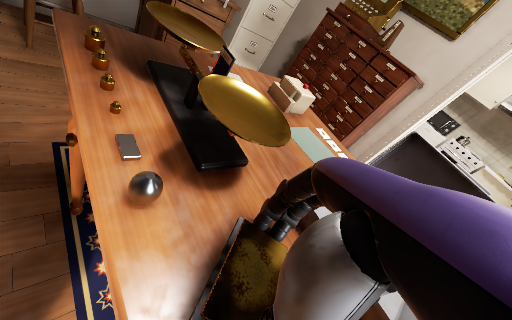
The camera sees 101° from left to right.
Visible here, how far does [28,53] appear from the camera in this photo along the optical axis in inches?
50.96

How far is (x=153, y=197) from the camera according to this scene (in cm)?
25.5

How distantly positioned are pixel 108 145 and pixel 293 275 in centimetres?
29.6

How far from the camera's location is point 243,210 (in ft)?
1.136

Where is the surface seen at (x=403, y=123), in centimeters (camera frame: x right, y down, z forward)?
(131.5, -32.5, 190.2)

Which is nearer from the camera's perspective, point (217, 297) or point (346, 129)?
point (217, 297)

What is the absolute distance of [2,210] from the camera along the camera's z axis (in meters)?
0.781

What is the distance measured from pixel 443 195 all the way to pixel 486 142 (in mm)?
5136

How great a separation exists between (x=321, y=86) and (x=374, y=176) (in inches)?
82.07

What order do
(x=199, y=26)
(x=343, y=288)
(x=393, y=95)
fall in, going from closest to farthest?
1. (x=343, y=288)
2. (x=199, y=26)
3. (x=393, y=95)

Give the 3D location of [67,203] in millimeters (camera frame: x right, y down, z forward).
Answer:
(-794, 183, 898)

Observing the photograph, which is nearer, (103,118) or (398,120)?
(103,118)

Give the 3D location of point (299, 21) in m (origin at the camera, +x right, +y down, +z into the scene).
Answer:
(0.522, -1.664, 2.562)

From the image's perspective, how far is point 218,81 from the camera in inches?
13.45

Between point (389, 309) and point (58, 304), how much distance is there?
0.970m

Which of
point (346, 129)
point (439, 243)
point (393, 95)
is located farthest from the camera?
point (346, 129)

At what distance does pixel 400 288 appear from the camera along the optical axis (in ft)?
0.290

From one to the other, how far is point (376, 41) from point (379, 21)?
0.756ft

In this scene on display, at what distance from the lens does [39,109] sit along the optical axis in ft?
3.618

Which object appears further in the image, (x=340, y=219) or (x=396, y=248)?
(x=340, y=219)

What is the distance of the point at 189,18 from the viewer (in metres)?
0.470

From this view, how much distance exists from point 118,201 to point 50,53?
70.43 inches

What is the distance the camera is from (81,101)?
0.319m
